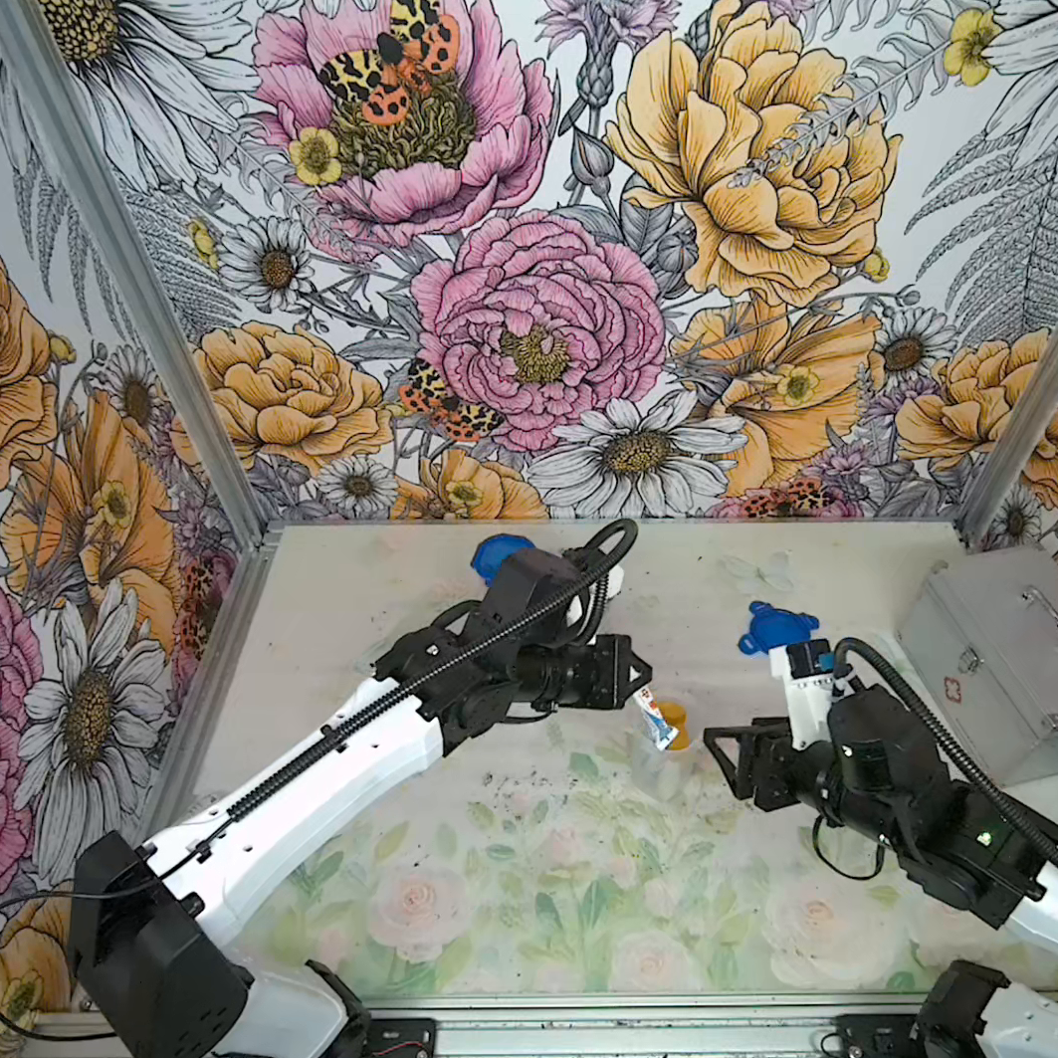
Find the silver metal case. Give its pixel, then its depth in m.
(1017, 631), 0.935 m
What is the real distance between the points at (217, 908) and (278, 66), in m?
0.820
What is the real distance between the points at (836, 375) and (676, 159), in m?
0.372
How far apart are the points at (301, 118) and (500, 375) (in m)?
0.372
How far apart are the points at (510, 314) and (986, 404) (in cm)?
70.1
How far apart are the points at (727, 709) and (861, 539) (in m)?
0.434
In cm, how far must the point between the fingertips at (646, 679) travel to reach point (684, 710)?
14.6
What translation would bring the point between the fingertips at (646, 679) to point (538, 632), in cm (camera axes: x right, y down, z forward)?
-9.7, -5.5, -15.9
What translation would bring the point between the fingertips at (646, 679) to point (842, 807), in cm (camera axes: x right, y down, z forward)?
14.5, 8.7, -14.3
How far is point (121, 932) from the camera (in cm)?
45.7
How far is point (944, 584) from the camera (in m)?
0.962
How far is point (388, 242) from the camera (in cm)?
92.7
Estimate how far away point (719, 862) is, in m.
0.885
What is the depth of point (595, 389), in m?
1.084
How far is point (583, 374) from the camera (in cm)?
106.4
